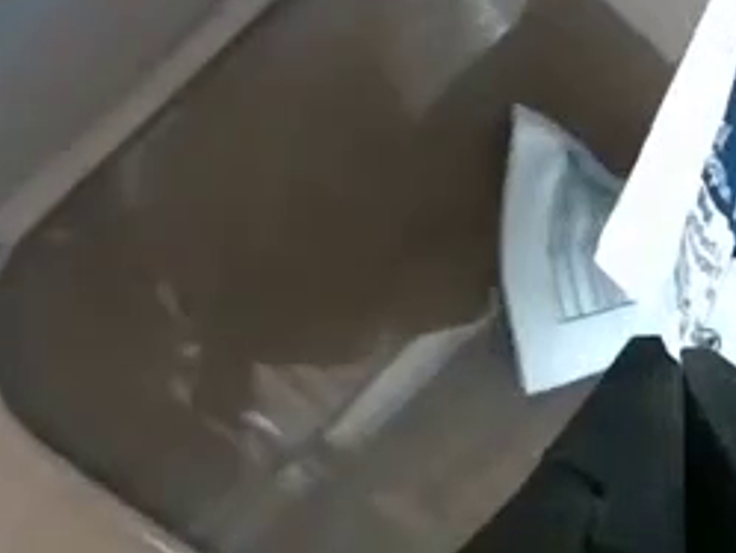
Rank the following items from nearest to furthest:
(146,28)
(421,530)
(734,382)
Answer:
(734,382) → (146,28) → (421,530)

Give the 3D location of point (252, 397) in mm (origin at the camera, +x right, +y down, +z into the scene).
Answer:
(-16, 17, 148)

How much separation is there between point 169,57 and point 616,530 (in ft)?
0.31

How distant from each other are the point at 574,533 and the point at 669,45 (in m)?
0.10

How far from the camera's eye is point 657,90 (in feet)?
0.47

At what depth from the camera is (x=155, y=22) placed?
13.3 centimetres

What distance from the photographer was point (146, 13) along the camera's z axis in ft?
0.43

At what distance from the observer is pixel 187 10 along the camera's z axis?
5.23 inches

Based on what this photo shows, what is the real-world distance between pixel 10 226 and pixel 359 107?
47 millimetres

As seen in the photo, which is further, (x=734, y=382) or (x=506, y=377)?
(x=506, y=377)

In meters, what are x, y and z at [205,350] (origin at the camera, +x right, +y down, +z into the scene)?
(-0.022, 0.010, 0.146)

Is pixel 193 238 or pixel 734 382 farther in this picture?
pixel 193 238

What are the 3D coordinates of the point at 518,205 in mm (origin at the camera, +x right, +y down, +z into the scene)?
(22, -10, 138)

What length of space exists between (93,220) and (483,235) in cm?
5.3

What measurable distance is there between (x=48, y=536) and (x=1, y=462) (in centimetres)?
1.3

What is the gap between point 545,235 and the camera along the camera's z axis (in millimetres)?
139

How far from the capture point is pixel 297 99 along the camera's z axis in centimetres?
13.7

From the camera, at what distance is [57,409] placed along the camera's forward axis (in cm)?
14.5

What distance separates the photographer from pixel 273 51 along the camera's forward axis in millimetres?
135

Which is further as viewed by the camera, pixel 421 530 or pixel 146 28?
pixel 421 530

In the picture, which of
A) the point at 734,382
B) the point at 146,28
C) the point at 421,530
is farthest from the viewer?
the point at 421,530

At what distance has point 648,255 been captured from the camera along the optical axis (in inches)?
3.47
